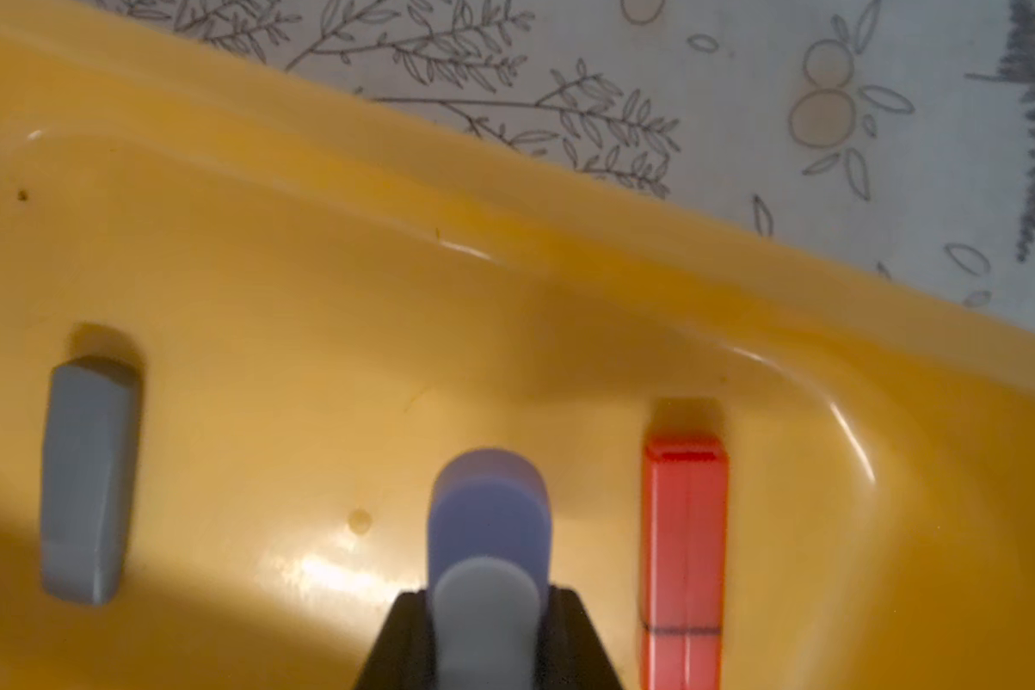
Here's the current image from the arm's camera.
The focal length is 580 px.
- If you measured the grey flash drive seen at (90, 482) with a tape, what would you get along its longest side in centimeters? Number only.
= 5.6
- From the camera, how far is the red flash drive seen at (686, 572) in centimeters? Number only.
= 12.3
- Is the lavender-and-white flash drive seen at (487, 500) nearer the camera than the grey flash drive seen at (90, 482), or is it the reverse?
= lavender-and-white flash drive
